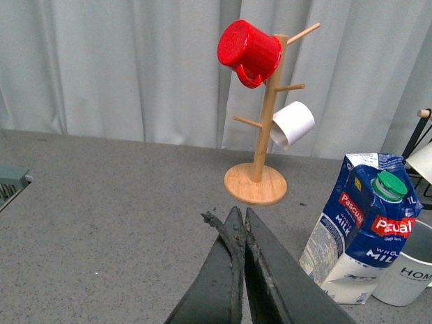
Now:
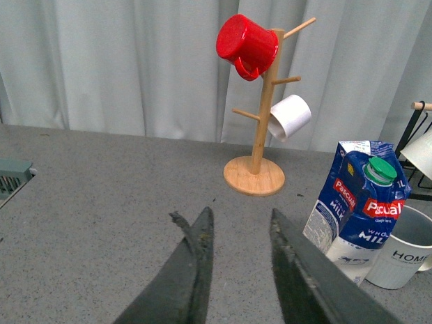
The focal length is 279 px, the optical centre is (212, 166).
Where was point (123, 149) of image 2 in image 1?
[122, 155]
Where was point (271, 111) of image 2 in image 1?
[273, 119]
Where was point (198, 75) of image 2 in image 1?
[199, 80]
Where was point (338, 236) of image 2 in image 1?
[344, 253]
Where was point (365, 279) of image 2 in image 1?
[371, 295]
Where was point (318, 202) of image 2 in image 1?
[323, 215]
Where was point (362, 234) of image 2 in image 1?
[370, 252]
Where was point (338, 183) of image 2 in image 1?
[344, 197]
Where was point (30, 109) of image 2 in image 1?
[27, 114]
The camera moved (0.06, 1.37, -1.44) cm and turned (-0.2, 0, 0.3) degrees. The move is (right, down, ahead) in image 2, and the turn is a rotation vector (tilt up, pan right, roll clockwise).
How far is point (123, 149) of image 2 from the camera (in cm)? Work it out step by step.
Same point in image 1: (122, 155)
Lens distortion: small
Corrected for the turn = (122, 155) rotated by (0.2, 0, -0.3) degrees = (122, 154)
Shift in y = 154 - 149 = 5 px, too small to triangulate
Estimated depth ≈ 66.2 cm
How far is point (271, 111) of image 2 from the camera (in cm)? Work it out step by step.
Same point in image 1: (273, 119)
Lens distortion: small
Corrected for the turn = (273, 119) rotated by (0.2, 0, -0.3) degrees = (273, 118)
Shift in y = 118 - 111 = 7 px, too small to triangulate
Estimated depth ≈ 51.6 cm
